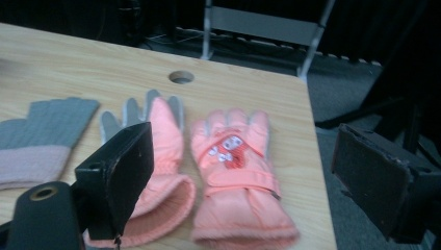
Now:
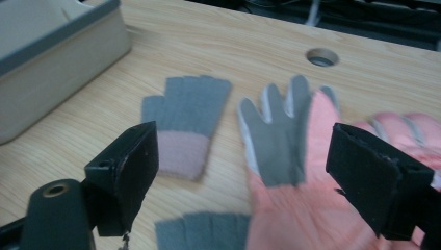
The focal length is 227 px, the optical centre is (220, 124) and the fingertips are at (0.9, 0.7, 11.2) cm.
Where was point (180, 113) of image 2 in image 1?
[42, 131]
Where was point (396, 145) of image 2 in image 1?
[213, 128]
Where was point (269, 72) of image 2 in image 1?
[136, 91]
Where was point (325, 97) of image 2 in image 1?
[161, 101]
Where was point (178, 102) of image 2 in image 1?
[41, 122]
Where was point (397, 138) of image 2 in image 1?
[215, 124]
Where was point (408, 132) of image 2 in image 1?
[223, 120]
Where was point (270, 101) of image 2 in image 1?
[128, 111]
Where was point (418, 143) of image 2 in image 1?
[226, 125]
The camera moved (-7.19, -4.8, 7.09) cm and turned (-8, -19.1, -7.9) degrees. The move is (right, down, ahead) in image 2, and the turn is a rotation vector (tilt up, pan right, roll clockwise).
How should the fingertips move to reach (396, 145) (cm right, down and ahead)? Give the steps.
Match in image 1: (213, 128)
Lens distortion: small
Corrected for the turn = (213, 128) rotated by (8, 19.1, 7.9) degrees = (293, 100)
Disparity in x = 293 - 396 = -103 px
Pixels from centre = 293 - 220 = 73 px
Depth = (focal length · move right - pixels from centre · move ahead) / disparity = (227 · (-7.19) - 73 · 7.09) / (-103) = (-1632.13 - 517.57) / (-103) = -2149.7 / (-103) = 20.9 cm
Right of the camera ≈ 16.5 cm
Down from the camera ≈ 1.9 cm
Offset = (right, down, depth) - fingertips = (16.5, 1.9, 20.9) - (0.9, 0.7, 11.2) = (15.6, 1.2, 9.7) cm
Between the fingers? no
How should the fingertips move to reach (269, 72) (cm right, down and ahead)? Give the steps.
Match in image 1: (136, 91)
Lens distortion: small
Corrected for the turn = (136, 91) rotated by (8, 19.1, 7.9) degrees = (221, 55)
Disparity in x = 221 - 269 = -48 px
Pixels from centre = 221 - 220 = 1 px
Depth = (focal length · move right - pixels from centre · move ahead) / disparity = (227 · (-7.19) - 1 · 7.09) / (-48) = (-1632.13 - 7.09) / (-48) = -1639.22 / (-48) = 34.2 cm
Right of the camera = (x - centre x) · depth / focal length = (269 - 220) · 34.2 / 227 = 7.4 cm
Down from the camera = (y - centre y) · depth / focal length = (72 - 124) · 34.2 / 227 = -7.8 cm
Offset = (right, down, depth) - fingertips = (7.4, -7.8, 34.2) - (0.9, 0.7, 11.2) = (6.5, -8.5, 23.0) cm
Between the fingers? no
